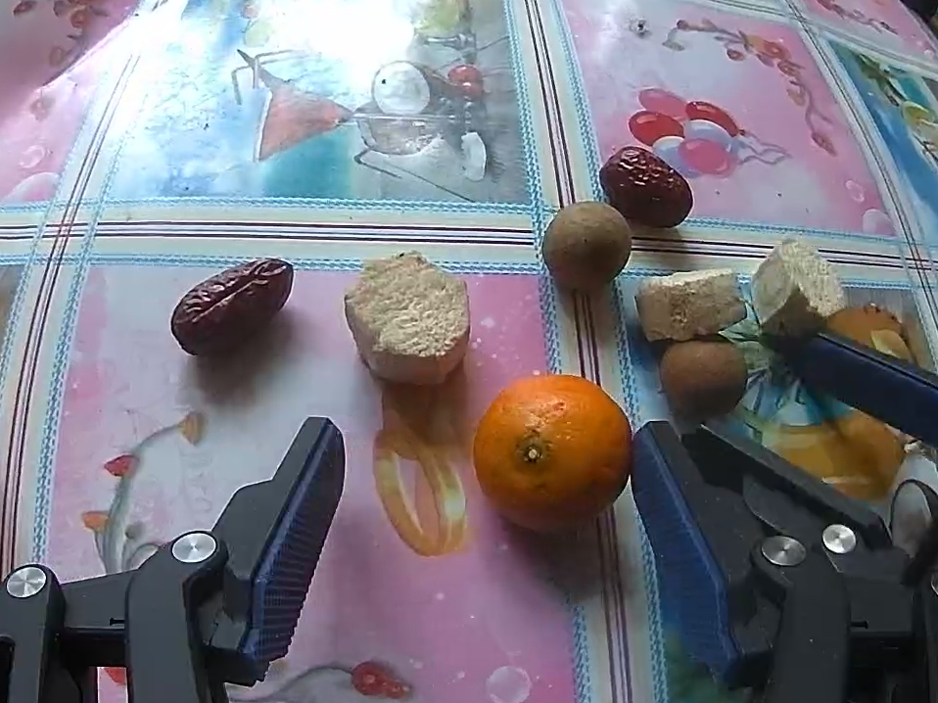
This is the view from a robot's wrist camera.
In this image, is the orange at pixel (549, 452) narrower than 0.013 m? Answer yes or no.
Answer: No.
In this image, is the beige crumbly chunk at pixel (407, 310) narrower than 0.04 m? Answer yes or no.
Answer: Yes.
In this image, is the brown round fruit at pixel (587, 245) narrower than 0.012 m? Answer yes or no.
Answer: No.
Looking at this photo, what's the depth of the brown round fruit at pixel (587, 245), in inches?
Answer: Maybe 5.9 in.
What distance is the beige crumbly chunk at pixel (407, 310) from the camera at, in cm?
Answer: Approximately 13.3 cm.
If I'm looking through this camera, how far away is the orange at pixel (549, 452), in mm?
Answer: I'd say 114 mm.
